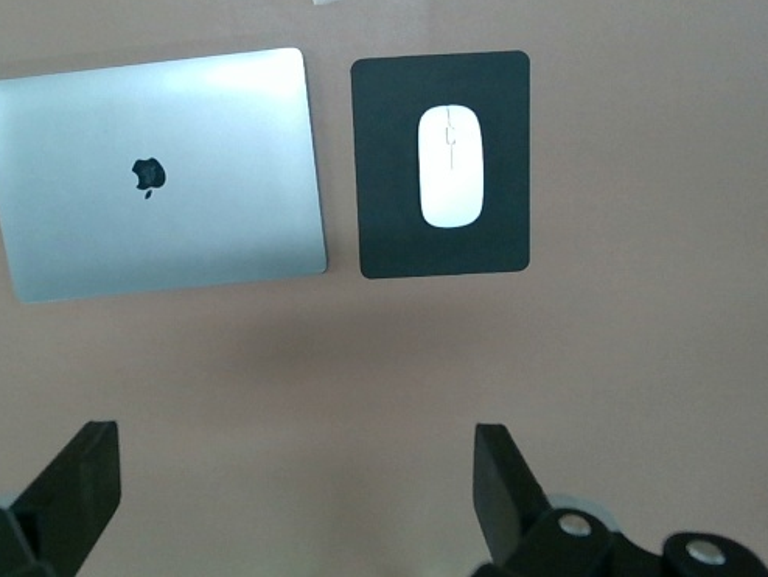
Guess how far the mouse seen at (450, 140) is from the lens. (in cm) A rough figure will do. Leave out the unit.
56
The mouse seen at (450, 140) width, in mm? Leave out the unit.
60
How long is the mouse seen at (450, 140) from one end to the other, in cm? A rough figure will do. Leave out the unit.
12
